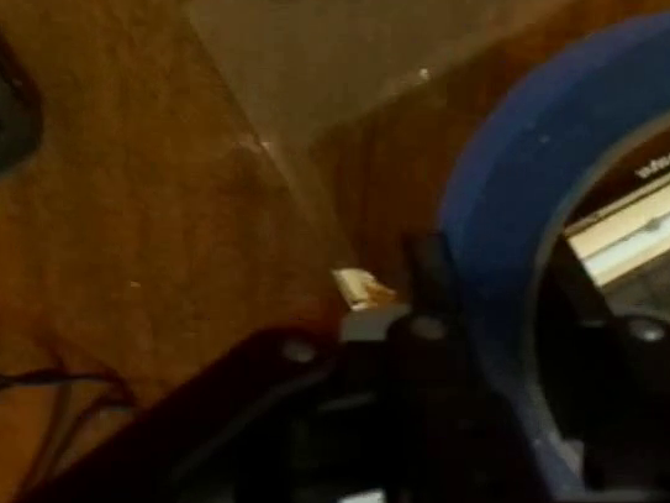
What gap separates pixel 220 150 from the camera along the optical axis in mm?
328

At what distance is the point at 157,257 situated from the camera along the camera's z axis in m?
0.346

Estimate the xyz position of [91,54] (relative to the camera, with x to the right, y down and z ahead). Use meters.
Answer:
(-0.081, -0.066, 0.296)

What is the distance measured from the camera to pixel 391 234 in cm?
36.7

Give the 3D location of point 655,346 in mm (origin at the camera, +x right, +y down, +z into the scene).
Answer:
(44, 13, 125)

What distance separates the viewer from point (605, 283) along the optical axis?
36.6cm

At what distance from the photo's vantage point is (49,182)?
31.7 centimetres

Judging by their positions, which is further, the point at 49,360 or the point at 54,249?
the point at 49,360

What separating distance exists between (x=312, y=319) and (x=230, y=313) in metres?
0.036

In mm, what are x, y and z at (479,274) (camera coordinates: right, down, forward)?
(24, 4, 152)

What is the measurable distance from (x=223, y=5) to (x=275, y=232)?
94mm

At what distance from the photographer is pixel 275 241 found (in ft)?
1.165

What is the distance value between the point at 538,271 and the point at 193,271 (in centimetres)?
22.0

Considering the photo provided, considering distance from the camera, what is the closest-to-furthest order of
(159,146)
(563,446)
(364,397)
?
(364,397)
(563,446)
(159,146)

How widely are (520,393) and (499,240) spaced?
2.6cm

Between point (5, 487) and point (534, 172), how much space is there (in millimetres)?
317

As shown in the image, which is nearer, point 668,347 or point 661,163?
point 668,347

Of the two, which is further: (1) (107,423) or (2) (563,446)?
(1) (107,423)

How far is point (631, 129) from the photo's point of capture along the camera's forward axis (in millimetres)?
147

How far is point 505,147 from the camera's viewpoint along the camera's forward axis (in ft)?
0.486

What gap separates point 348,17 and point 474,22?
0.048m

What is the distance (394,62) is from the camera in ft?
1.070

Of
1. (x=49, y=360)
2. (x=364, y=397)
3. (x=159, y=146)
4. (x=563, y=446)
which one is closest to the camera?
(x=364, y=397)
